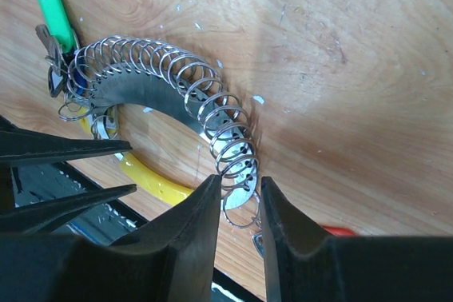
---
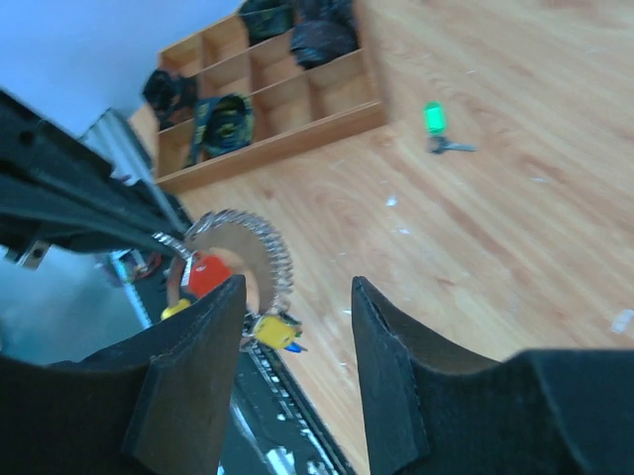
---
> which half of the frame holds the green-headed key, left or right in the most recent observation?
right
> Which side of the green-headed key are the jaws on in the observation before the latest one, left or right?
right
